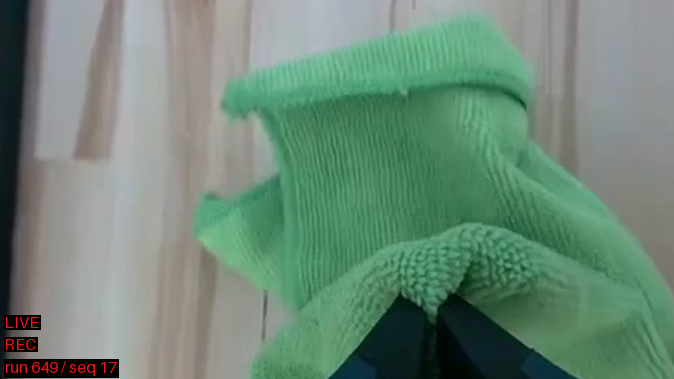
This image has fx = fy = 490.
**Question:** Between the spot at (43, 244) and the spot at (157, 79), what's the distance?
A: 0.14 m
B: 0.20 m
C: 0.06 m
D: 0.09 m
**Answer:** D

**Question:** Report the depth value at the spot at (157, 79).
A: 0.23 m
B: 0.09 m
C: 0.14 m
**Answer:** A

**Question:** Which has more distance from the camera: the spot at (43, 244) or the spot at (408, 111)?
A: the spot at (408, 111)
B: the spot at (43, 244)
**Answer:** B

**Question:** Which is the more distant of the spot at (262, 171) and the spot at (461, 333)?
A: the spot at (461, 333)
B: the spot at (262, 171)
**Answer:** B

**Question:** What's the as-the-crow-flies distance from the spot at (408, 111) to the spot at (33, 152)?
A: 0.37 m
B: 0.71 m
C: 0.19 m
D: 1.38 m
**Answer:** C

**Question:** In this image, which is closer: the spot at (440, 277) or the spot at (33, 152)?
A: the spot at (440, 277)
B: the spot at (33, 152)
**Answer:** A

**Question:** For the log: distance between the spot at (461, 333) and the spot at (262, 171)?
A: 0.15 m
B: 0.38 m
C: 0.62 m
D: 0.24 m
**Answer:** A

